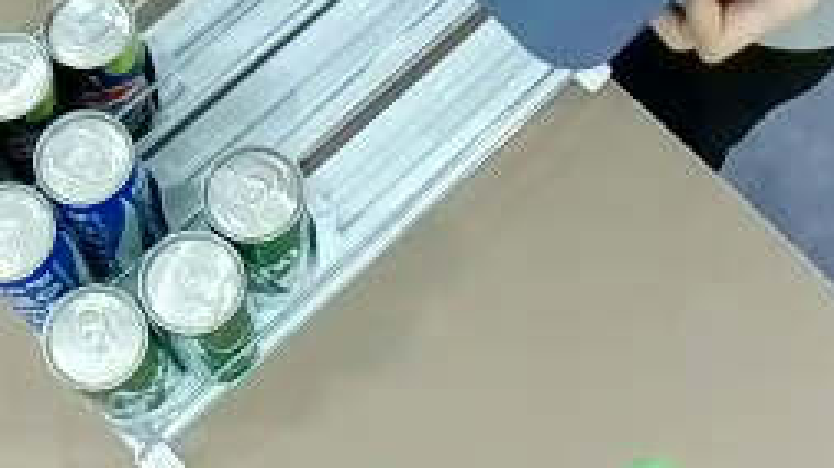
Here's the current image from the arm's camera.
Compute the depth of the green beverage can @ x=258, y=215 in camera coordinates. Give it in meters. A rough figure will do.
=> approximately 0.58 m
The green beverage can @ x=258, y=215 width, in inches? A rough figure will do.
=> approximately 2 in
